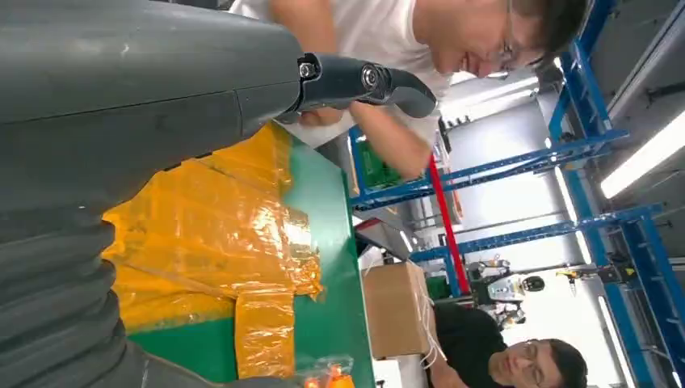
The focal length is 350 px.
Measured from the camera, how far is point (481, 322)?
1.136 m

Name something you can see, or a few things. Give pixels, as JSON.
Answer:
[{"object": "sheet", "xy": [211, 242]}]

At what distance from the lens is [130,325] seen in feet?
0.961

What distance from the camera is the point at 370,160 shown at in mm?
2629
